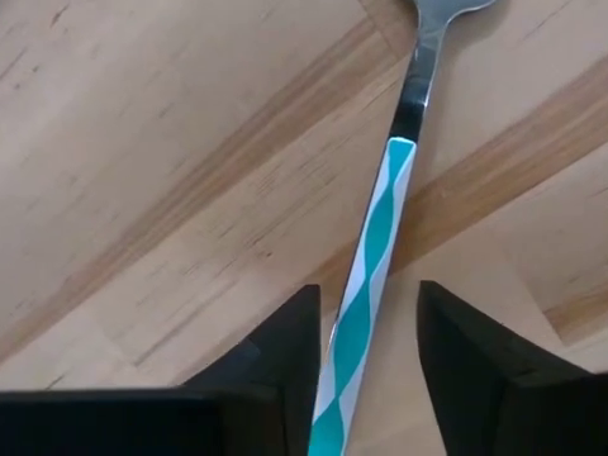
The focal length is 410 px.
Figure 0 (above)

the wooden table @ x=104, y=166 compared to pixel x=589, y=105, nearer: pixel x=589, y=105
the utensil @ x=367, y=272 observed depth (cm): 9.9
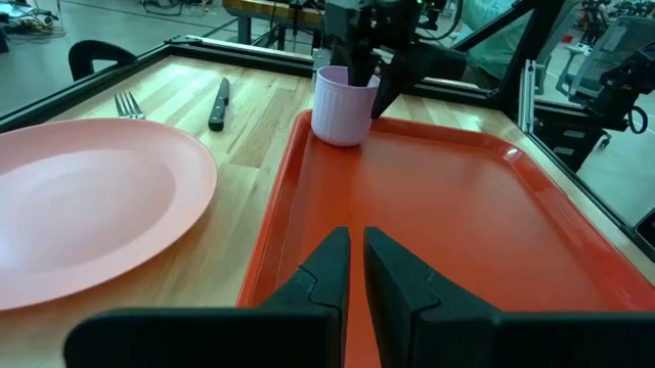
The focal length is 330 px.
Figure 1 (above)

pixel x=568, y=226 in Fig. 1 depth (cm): 37.4
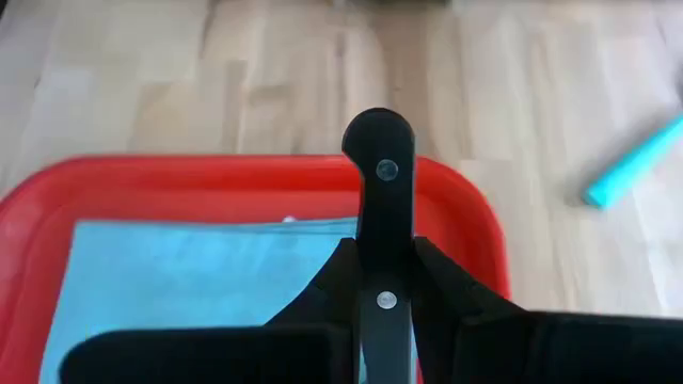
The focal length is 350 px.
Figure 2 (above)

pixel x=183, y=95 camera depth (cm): 28.7
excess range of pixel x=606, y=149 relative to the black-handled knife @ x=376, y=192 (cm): 17.8
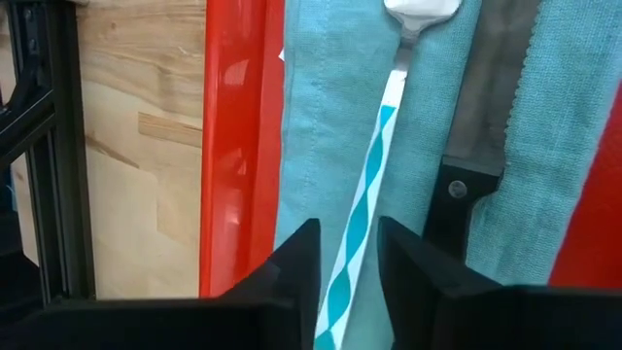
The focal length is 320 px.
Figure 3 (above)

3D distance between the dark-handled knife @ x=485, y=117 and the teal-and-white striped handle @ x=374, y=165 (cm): 4.3
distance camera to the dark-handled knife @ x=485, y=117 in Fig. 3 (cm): 10.7
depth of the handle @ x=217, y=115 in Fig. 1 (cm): 48.3
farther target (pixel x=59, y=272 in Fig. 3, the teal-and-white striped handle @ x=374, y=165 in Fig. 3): pixel x=59, y=272 in Fig. 3
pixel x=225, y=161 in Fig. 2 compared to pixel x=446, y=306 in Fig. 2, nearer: pixel x=446, y=306 in Fig. 2
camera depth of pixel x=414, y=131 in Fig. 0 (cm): 9.2
